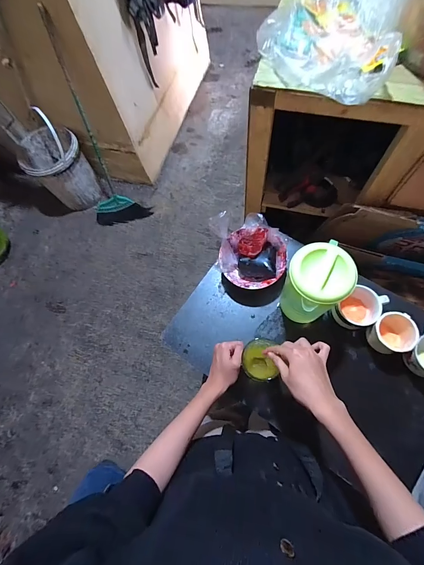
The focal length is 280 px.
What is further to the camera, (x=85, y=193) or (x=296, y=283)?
(x=85, y=193)

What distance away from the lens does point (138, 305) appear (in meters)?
1.436

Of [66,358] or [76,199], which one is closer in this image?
[66,358]

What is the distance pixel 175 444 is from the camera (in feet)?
1.425

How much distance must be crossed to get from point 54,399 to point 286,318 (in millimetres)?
1190

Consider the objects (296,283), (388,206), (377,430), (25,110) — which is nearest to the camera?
(296,283)

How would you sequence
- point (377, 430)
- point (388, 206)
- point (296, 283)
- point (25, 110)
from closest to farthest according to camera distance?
point (296, 283)
point (377, 430)
point (388, 206)
point (25, 110)

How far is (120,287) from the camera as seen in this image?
4.839ft

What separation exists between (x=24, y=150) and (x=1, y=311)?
2.782 feet

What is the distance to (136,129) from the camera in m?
1.452

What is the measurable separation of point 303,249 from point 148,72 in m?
1.442

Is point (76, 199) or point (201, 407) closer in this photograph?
point (201, 407)

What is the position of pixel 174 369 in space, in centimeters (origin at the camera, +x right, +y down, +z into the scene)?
(-17.5, 40.7, 132.1)

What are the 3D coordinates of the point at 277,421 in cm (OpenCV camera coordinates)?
(13.7, 28.9, 58.6)

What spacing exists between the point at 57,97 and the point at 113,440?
1.620 meters

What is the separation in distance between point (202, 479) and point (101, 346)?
3.955ft

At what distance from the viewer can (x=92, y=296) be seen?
1474 millimetres

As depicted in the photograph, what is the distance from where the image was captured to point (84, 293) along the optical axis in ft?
4.859

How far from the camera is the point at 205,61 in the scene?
1.926 m

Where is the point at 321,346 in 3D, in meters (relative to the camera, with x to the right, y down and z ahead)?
(0.181, 0.106, 0.463)

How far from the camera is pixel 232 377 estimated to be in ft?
1.703

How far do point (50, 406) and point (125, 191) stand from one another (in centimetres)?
120.8

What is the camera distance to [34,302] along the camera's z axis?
150.3 centimetres
